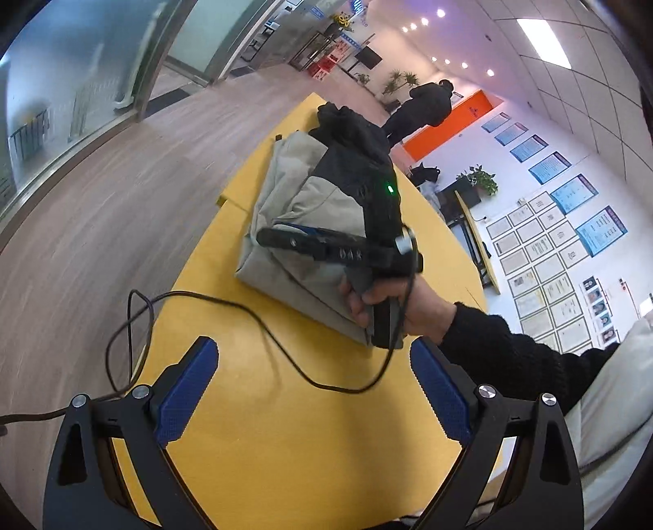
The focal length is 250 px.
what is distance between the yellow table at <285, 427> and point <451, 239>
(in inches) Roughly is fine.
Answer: 51 inches.
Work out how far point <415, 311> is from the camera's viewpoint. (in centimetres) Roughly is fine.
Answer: 32 centimetres.
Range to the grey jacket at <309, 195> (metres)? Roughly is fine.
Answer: 0.40 metres.
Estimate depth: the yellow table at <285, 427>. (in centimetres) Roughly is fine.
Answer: 27 centimetres.
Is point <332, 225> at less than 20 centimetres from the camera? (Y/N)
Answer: N.
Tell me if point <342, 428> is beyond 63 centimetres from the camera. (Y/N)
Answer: N.
